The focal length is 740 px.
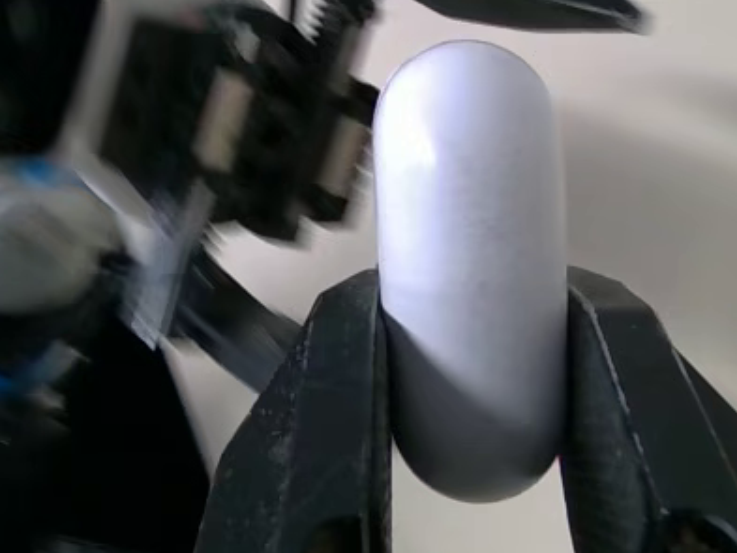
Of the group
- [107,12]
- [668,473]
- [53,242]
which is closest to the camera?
[668,473]

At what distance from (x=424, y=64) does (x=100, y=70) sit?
0.306 feet

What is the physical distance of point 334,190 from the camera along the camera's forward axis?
0.186 metres

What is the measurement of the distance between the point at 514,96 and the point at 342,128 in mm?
107

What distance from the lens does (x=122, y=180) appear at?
0.160 metres

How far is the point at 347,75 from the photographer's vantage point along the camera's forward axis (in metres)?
0.177

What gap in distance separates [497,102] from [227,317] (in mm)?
106

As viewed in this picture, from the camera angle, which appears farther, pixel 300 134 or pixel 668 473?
pixel 300 134

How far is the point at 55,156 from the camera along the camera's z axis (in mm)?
149

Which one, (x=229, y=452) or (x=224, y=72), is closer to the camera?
(x=229, y=452)

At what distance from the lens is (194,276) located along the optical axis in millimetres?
170

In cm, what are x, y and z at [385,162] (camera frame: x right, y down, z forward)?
(0.2, -1.3, 8.1)

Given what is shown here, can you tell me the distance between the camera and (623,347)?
0.233 ft

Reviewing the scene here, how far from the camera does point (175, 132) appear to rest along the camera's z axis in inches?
6.40

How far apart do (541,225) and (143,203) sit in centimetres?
11.2

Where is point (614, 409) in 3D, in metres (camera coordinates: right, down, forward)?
(0.022, 0.012, 0.067)

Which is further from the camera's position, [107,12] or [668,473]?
[107,12]

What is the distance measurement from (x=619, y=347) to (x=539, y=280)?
1.1 centimetres

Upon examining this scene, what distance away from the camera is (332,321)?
7.9cm

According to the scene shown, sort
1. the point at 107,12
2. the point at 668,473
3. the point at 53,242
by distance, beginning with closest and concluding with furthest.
the point at 668,473, the point at 107,12, the point at 53,242

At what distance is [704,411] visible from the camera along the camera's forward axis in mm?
65

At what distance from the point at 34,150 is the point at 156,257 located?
1.45 inches

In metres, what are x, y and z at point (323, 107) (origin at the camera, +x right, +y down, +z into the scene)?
(-0.011, -0.041, 0.176)
